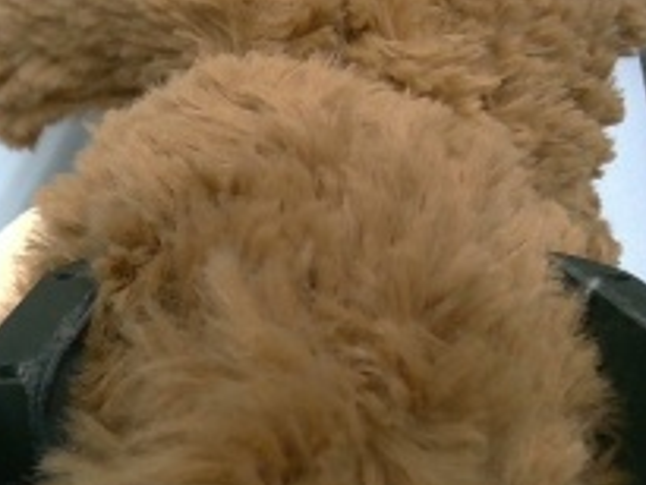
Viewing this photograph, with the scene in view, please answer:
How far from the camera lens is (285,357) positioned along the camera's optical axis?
0.243 ft

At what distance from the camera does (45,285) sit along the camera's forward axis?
8.5cm

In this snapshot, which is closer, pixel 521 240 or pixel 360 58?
pixel 521 240

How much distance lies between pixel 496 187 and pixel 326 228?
25 mm

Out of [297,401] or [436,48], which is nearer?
[297,401]

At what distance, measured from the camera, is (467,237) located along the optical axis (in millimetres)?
85

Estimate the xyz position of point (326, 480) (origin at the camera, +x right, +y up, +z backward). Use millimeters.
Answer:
(0, -24, -69)

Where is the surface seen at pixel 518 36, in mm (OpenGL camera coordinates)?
(41, 44, -150)

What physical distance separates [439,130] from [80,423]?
0.197 ft

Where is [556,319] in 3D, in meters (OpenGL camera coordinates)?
(0.028, -0.010, -0.086)

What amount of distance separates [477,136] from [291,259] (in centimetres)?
3.5

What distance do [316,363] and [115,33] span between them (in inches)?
4.48

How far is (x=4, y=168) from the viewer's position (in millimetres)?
258

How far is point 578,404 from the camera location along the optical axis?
8.2 centimetres

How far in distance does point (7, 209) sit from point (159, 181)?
0.602ft

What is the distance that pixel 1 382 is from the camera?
6.4cm

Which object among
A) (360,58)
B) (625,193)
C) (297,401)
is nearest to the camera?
(297,401)

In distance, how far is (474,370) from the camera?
0.255 feet

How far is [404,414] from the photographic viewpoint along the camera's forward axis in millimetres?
74

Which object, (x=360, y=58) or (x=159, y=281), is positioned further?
(x=360, y=58)

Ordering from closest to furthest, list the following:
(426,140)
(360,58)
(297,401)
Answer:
(297,401) < (426,140) < (360,58)

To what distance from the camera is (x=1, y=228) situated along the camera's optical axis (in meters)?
0.240
